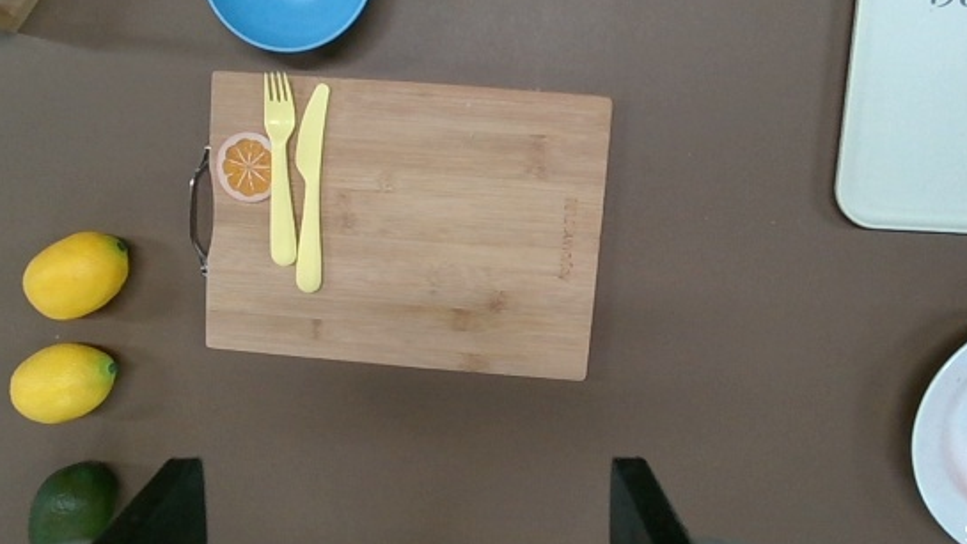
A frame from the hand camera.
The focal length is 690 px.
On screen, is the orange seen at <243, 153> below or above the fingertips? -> Above.
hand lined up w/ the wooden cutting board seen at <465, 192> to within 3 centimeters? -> Nope.
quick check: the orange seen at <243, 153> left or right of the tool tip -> Left.
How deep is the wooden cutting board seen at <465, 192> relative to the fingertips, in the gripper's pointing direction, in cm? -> ~40.3 centimeters.
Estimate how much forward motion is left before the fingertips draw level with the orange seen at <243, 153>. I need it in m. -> ~0.411 meters.
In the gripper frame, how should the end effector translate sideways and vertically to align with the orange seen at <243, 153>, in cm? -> Left: 16.3 centimeters, up: 7.6 centimeters.
